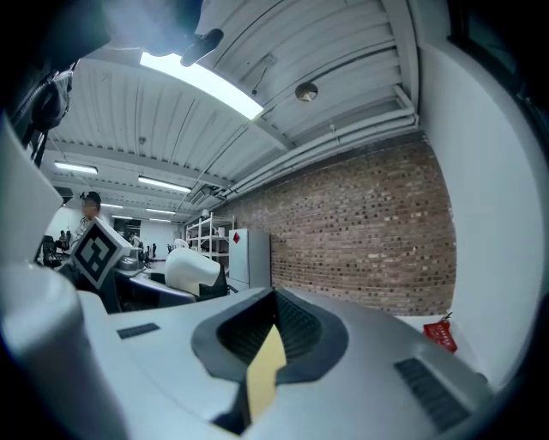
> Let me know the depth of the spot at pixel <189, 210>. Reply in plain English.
14.9 ft from the camera.
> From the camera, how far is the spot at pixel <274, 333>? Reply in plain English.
The spot at pixel <274, 333> sits about 2.1 ft away.
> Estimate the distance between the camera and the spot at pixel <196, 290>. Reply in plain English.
0.5 ft or so.
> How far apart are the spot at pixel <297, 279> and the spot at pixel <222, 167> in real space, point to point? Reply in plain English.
Close to 8.3 ft.
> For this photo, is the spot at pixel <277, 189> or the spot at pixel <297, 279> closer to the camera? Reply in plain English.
It's the spot at pixel <297, 279>.
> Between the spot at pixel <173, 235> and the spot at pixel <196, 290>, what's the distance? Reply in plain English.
I get 21.7 ft.
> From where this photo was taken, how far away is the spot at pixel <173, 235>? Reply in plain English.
16.3 ft from the camera.
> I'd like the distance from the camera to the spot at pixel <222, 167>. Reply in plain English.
It's 8.1 ft away.
